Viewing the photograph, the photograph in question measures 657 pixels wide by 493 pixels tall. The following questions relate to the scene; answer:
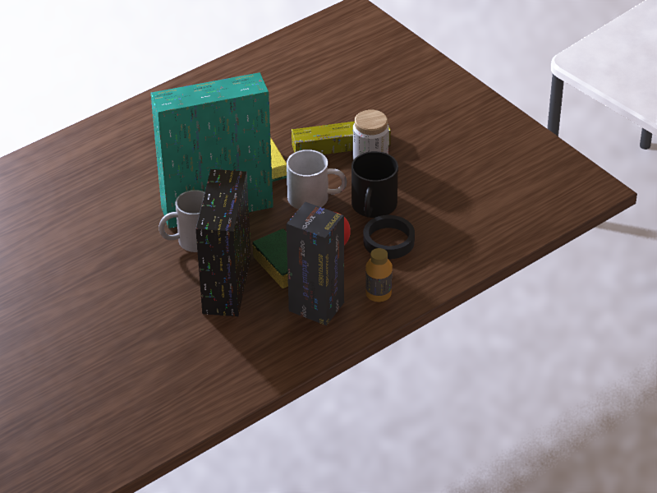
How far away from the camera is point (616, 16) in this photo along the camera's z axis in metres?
5.015

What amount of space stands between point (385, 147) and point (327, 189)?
0.151 metres

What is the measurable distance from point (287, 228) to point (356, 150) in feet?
1.475

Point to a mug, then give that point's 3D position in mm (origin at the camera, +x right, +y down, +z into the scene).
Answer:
(374, 184), at (86, -115, 3340)

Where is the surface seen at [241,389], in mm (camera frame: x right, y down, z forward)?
(-150, 244, 3075)

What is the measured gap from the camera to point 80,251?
10.933 ft

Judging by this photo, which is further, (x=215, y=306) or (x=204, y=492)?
(x=204, y=492)

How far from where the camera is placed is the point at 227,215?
3093mm

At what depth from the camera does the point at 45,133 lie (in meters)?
4.652

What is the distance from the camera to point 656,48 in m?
4.134

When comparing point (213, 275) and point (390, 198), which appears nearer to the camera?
point (213, 275)

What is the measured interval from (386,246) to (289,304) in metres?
0.227

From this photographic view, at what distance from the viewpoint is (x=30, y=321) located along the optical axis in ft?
10.495

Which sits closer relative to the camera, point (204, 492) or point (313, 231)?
point (313, 231)

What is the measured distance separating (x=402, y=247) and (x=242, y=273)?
0.305 metres

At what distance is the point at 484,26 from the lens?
4.982m

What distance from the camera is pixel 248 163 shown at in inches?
131.08

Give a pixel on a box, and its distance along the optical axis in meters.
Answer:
[315, 263], 3.095 meters

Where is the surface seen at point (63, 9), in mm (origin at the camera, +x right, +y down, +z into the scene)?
(-745, -666, 5058)
